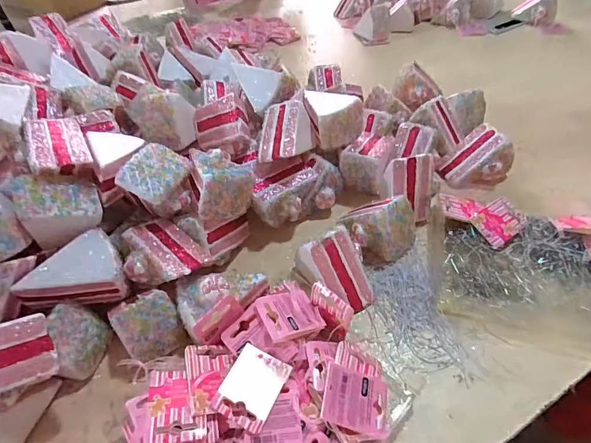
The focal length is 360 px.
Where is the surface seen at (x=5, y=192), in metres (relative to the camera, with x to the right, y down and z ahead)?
(-0.255, -0.025, 0.321)

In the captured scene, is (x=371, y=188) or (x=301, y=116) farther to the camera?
(x=371, y=188)

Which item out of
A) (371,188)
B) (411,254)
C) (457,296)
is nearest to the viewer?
(457,296)

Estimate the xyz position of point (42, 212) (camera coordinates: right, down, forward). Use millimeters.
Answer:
(-223, -8, 321)

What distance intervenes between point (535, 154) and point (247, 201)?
43.1 centimetres

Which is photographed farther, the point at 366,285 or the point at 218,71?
the point at 218,71

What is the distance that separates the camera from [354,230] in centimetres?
41.7

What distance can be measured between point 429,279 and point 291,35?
0.68 m

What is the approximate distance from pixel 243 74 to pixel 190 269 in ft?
0.97

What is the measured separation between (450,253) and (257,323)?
0.24 metres

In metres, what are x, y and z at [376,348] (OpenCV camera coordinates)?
(0.078, 0.123, 0.351)

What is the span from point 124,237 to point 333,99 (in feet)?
0.96

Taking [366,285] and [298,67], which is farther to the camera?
[298,67]

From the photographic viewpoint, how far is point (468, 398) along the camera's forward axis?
1.056 ft

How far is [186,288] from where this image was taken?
34.5cm

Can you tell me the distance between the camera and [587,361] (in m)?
0.34

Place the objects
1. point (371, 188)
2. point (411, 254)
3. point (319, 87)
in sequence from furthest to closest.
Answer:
1. point (319, 87)
2. point (371, 188)
3. point (411, 254)

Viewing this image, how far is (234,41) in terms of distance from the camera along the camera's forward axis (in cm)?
82.7

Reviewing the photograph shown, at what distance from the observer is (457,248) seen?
1.372 feet

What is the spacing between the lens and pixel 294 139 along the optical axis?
41.4 centimetres

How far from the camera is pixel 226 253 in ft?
1.37

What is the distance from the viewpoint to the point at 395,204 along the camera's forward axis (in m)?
0.40

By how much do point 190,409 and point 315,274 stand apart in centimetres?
16.0
